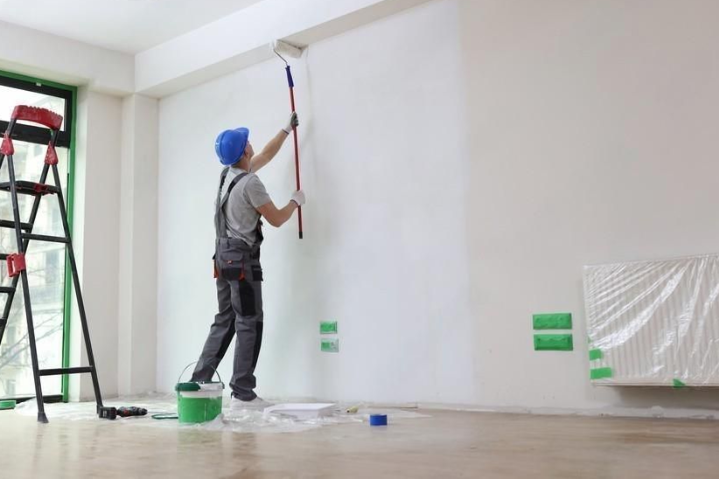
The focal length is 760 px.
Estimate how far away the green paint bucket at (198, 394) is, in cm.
345.7
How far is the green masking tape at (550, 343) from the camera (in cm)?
363.3
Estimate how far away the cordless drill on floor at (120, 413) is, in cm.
394.9
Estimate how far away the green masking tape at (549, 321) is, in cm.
364.8
